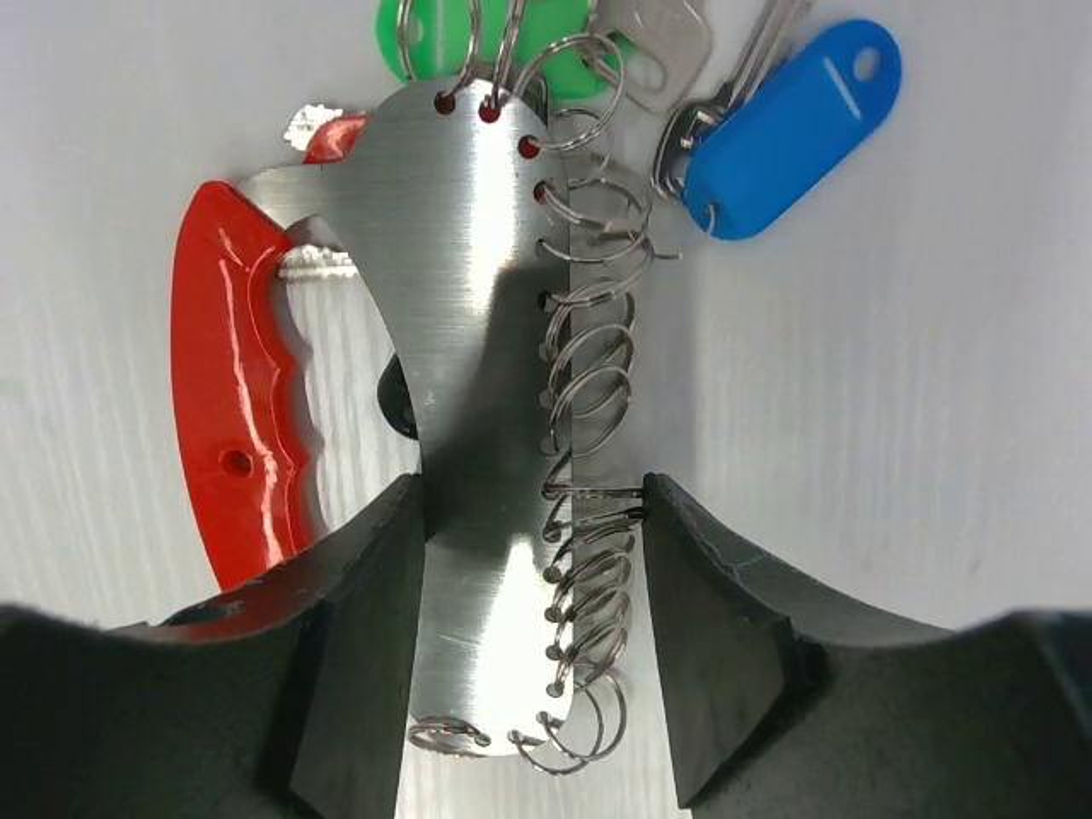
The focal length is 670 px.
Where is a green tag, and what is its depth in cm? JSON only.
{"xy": [567, 81], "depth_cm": 12.7}
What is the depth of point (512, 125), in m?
0.12
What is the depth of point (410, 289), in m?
0.13
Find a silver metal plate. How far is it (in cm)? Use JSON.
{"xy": [434, 212], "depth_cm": 12.5}
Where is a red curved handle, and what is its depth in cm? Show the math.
Position in the image: (244, 456)
Endpoints: (172, 388), (293, 380)
Size in pixels = sqrt((293 - 172)**2 + (388 - 380)**2) = 121 px
Real size ~ 2.7 cm
Distance = focal length * real size / size in pixels = 670 * 2.7 / 121 = 15.0 cm
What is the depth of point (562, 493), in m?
0.14
